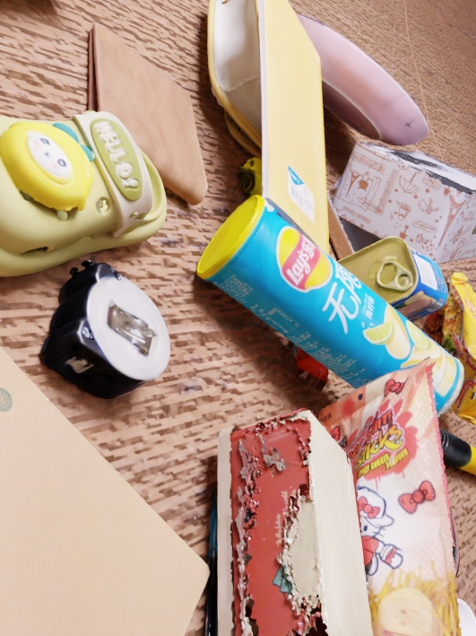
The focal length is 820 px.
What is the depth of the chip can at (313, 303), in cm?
61.7
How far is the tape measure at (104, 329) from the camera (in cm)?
46.2
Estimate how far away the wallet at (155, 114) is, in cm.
60.4
